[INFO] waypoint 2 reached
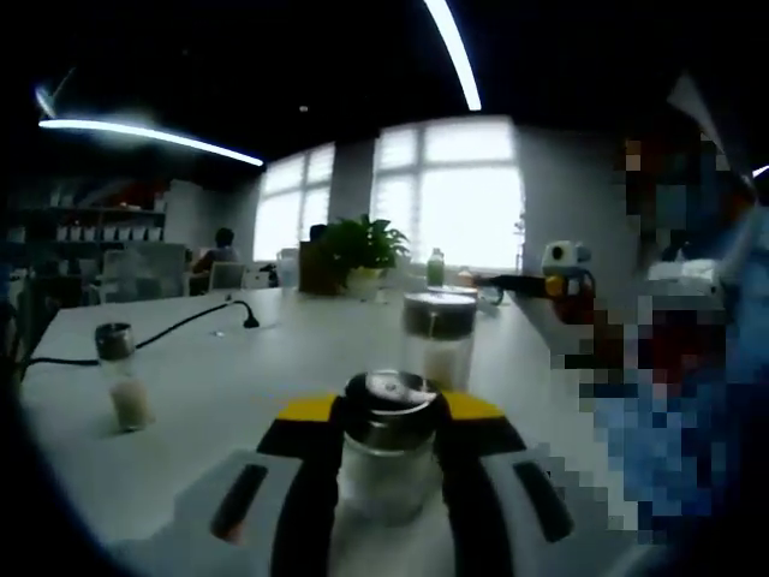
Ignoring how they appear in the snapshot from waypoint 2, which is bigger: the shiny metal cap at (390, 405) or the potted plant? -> The potted plant.
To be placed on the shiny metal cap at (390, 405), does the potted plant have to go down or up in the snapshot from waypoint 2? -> Down.
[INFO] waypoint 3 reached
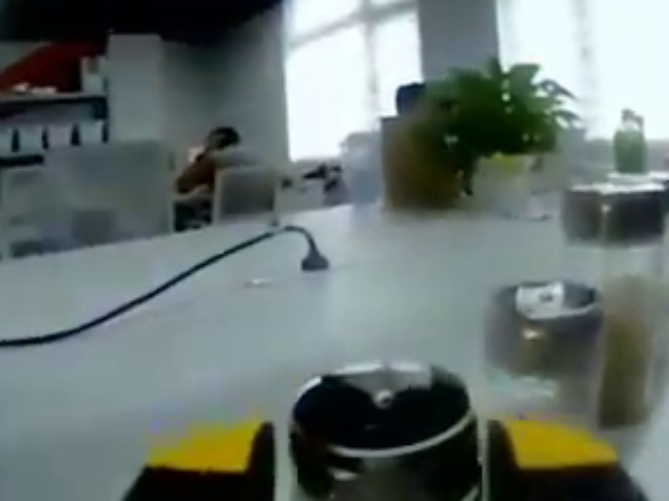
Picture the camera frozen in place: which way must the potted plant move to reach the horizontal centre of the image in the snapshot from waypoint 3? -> Left.
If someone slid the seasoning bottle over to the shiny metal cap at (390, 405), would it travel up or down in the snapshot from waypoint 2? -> Down.
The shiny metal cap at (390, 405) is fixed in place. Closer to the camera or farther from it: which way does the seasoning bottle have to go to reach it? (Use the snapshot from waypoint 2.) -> Closer.
